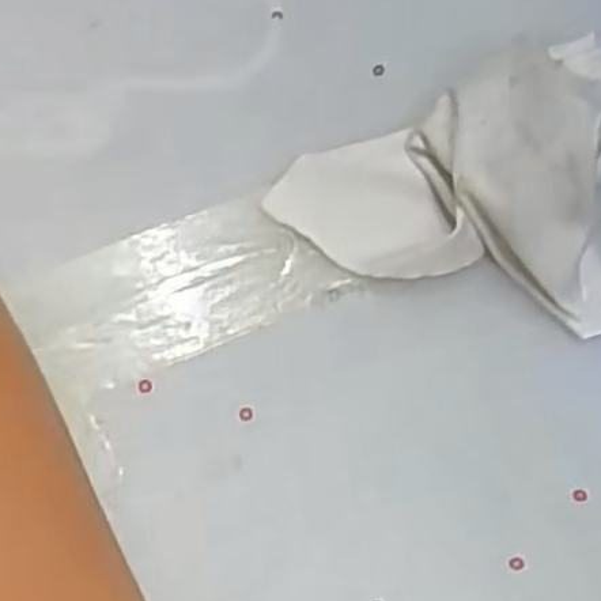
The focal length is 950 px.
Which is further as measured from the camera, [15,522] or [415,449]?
[415,449]

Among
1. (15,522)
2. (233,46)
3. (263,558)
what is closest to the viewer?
(15,522)

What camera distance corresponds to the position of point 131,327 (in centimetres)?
28.2

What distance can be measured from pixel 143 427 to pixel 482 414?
9.9 cm

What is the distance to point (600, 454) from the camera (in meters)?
0.280

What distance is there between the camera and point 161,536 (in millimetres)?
258

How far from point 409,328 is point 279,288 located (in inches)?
1.63

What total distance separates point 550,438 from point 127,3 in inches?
7.97

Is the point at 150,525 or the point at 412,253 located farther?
the point at 412,253

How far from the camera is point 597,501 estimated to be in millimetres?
275

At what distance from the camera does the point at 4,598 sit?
0.192 meters

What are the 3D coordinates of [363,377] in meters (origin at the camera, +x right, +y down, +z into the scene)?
(0.019, 0.023, 0.282)

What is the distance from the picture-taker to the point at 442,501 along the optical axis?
272mm

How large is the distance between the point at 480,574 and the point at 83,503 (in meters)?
0.116

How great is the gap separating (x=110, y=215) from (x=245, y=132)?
5.3cm

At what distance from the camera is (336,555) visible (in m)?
0.262

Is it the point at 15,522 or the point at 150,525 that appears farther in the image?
the point at 150,525

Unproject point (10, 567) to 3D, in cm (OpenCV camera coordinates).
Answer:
(-6.1, 5.6, 19.6)

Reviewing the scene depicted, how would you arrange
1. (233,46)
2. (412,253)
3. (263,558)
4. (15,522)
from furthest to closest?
(233,46)
(412,253)
(263,558)
(15,522)

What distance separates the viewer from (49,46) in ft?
1.054

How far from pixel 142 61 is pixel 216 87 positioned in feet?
0.087

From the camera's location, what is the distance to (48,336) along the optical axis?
27.9 cm

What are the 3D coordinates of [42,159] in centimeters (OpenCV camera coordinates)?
(-8.4, -4.6, 30.6)
